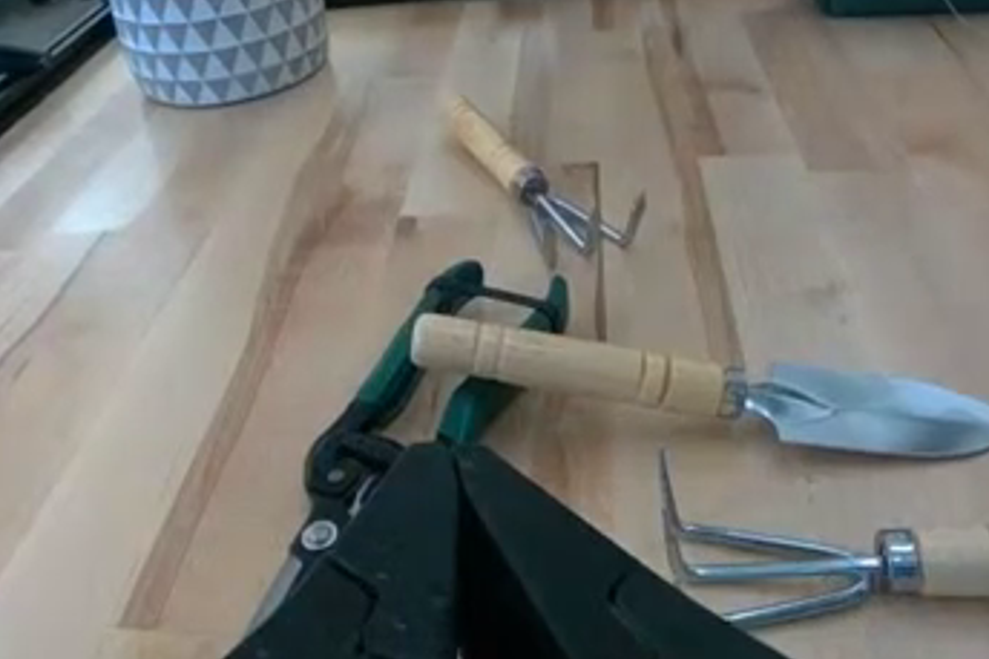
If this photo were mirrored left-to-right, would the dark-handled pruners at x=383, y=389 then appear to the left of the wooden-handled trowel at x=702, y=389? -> no
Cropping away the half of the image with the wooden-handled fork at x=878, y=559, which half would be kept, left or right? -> left
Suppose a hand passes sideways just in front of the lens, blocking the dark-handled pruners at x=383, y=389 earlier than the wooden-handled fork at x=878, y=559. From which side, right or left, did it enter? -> left
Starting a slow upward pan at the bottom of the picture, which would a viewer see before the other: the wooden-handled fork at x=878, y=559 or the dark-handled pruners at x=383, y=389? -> the wooden-handled fork
